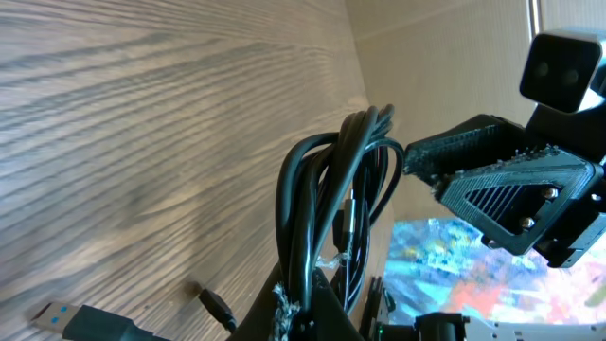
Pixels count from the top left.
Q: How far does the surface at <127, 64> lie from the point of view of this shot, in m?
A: 0.205 metres
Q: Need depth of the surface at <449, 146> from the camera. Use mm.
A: 199 millimetres
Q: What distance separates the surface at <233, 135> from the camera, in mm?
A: 299 millimetres
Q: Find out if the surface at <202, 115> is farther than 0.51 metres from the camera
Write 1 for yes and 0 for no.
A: 0
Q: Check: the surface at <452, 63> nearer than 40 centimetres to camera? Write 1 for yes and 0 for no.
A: 0
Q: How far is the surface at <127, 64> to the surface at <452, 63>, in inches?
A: 33.3 inches
